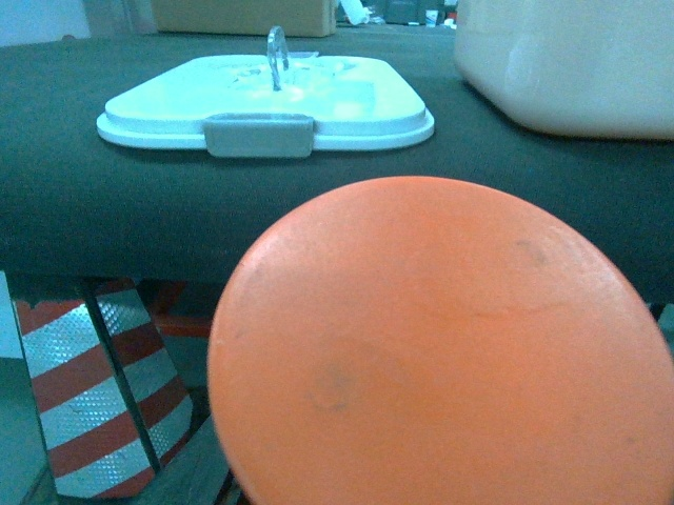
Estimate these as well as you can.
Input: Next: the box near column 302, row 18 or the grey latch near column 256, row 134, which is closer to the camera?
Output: the grey latch
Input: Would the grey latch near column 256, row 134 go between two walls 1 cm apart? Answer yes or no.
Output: no
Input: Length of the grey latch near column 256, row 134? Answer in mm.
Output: 64 mm
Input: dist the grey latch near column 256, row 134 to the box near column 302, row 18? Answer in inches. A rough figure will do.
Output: 39 in
